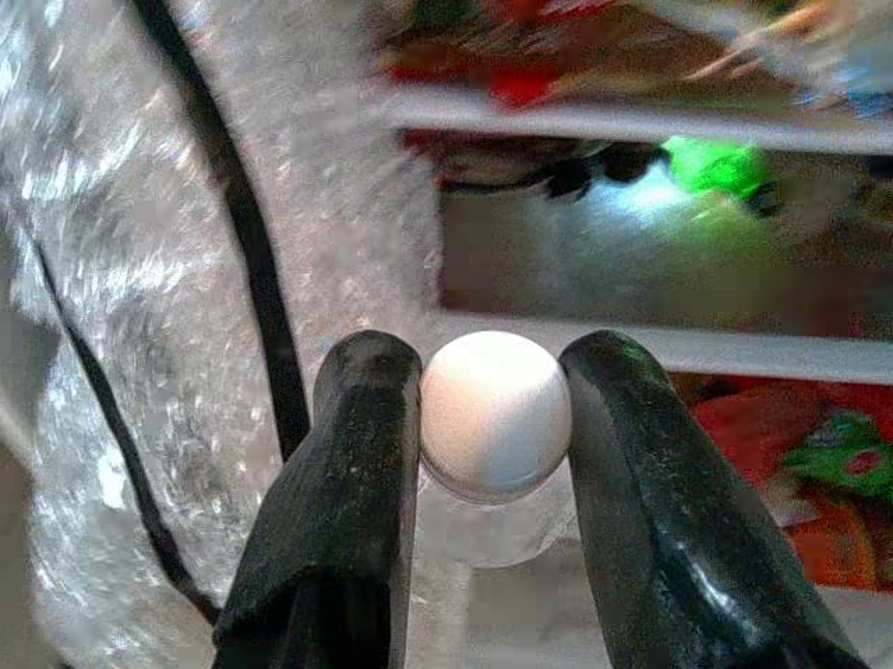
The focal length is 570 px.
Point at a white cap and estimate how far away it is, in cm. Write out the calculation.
Pixel: (494, 389)
Opposite edges: (496, 332), (496, 501)
Size in the image = 501 - 332 = 169 px
True size ≈ 2.8 cm
Distance = focal length × true size / size in the image = 570 × 2.8 / 169 = 9.4 cm
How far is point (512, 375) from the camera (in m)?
0.093
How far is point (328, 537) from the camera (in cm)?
5.8
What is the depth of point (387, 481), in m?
0.064
